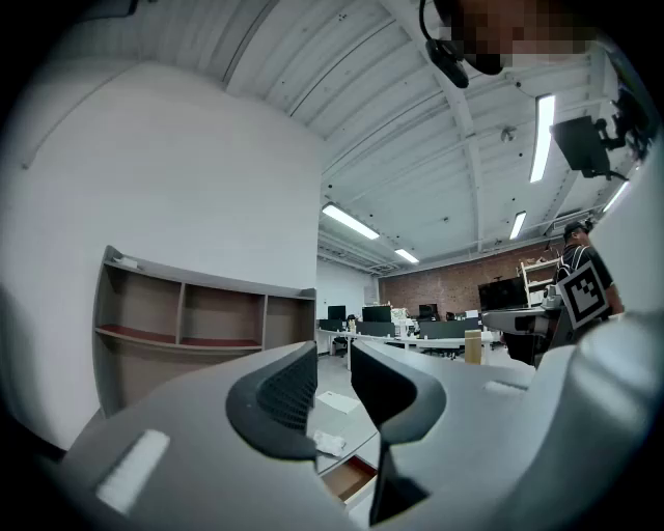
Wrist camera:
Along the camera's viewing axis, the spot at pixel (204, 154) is 0.60 m out.
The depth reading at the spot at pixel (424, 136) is 1.28 m.
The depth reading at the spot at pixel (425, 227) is 3.10 m.
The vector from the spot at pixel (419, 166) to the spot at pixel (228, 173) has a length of 1.99 m.
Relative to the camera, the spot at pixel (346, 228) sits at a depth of 3.27 m.
